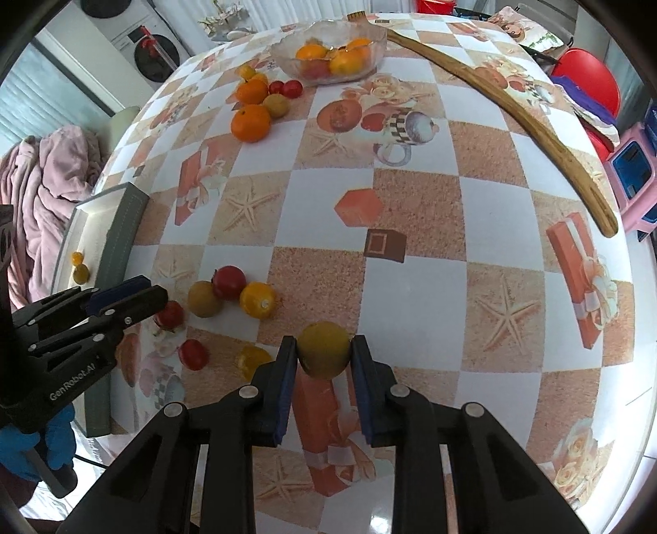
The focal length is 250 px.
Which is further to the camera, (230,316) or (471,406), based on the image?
(230,316)

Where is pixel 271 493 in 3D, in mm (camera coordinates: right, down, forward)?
(-35, 149, 127)

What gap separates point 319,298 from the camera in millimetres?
156

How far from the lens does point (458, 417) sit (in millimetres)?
63

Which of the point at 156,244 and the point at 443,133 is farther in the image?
the point at 156,244

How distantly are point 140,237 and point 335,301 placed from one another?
0.225 m

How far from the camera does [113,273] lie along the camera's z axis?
7.82 inches

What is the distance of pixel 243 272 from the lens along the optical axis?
17.4cm

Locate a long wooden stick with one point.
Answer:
[534,123]

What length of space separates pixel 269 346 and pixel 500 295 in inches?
5.89

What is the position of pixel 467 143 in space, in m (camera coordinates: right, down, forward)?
(0.118, -0.111, 0.158)

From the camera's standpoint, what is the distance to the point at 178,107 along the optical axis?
29.5cm

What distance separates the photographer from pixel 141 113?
1.106ft

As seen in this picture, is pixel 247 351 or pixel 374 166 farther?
pixel 374 166

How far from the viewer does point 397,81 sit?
0.194 metres

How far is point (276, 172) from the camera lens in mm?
191

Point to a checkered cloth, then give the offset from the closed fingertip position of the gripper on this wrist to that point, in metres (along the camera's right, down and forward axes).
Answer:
[411,288], offset (0.052, -0.032, 0.014)

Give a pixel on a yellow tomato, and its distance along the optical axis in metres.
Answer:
(323, 348), 0.105 metres

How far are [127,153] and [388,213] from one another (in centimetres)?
44.6

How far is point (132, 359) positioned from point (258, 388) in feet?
0.644
